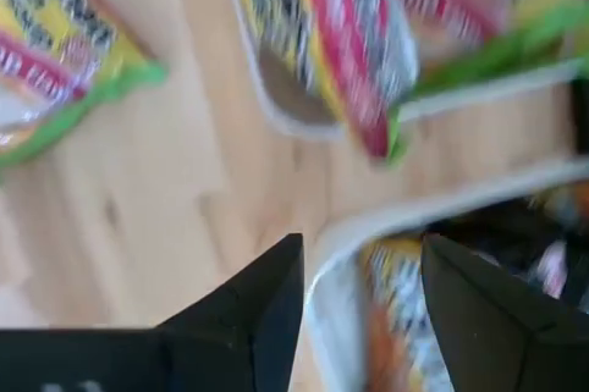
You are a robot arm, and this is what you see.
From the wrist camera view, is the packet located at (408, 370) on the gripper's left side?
Nope

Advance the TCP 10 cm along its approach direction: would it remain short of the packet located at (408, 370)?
Nope

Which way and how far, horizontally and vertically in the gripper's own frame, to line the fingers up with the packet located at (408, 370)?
Right by 3.0 cm and down by 10.3 cm

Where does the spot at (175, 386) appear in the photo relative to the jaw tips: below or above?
Below

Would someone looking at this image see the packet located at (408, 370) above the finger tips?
Nope

